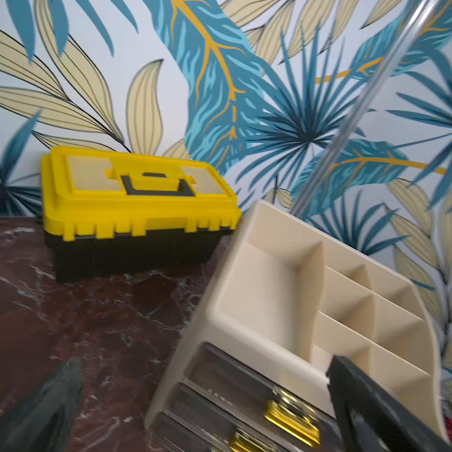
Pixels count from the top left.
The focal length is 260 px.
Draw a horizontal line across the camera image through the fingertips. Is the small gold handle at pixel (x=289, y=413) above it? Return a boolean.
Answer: false
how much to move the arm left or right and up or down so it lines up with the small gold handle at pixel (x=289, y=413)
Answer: 0.07 m to the right; 0.14 m down
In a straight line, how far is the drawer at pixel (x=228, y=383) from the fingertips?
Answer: 0.15 m
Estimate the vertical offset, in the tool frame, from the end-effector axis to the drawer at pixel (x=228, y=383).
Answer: 0.13 m down
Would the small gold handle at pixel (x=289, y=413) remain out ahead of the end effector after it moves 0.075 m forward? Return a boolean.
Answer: false
